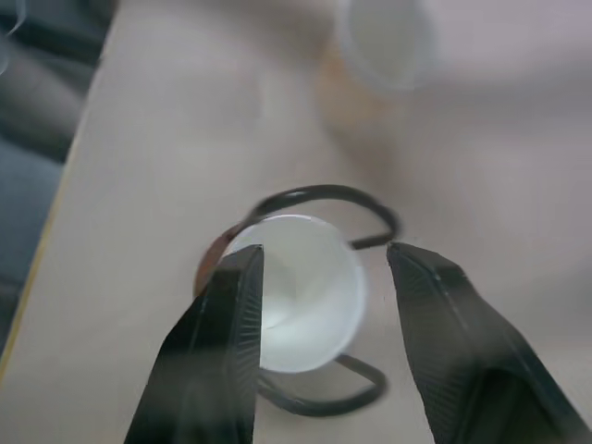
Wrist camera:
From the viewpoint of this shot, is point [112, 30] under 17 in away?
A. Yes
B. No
A. Yes
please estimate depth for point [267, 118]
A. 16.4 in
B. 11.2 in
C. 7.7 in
B. 11.2 in
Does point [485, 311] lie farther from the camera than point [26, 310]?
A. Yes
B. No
B. No
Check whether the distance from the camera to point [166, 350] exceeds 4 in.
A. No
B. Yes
A. No
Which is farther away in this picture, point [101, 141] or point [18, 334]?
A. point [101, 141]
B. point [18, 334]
A. point [101, 141]
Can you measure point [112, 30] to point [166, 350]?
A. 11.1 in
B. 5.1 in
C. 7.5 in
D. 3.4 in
A. 11.1 in
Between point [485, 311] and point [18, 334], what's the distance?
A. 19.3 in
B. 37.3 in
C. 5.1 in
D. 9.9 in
D. 9.9 in
